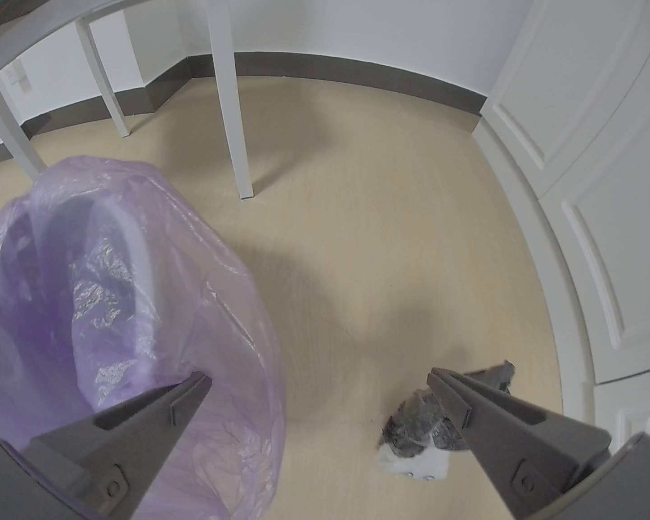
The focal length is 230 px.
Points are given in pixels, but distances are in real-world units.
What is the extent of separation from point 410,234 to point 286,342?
29.3cm

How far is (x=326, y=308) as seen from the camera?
341mm

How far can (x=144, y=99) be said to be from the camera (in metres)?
0.51

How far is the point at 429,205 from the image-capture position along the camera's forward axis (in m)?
0.47

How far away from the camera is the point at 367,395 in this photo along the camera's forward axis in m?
0.29

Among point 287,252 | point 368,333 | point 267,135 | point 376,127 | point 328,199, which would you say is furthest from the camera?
point 376,127

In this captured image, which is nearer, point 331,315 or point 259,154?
point 331,315

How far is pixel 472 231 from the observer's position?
1.490 feet

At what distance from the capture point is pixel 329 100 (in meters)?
0.66

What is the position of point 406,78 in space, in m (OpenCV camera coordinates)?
(0.309, -0.675, 0.712)

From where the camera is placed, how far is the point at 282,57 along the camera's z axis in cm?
66.2

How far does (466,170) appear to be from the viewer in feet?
1.85

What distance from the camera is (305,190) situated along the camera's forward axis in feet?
1.47

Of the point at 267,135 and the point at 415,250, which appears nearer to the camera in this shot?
the point at 415,250

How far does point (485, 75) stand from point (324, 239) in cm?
94.0

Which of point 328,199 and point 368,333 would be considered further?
point 328,199

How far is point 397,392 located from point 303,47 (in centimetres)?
100.3

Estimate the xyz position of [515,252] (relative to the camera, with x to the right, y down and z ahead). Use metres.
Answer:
(0.434, -0.017, 0.445)

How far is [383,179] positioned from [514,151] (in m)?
0.39

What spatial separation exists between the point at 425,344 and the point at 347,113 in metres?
0.64

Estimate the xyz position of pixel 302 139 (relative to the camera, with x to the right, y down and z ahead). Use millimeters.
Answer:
(-54, -294, 531)

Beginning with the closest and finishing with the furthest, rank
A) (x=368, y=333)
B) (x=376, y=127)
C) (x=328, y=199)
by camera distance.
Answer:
1. (x=368, y=333)
2. (x=328, y=199)
3. (x=376, y=127)

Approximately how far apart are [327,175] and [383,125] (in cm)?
30.6
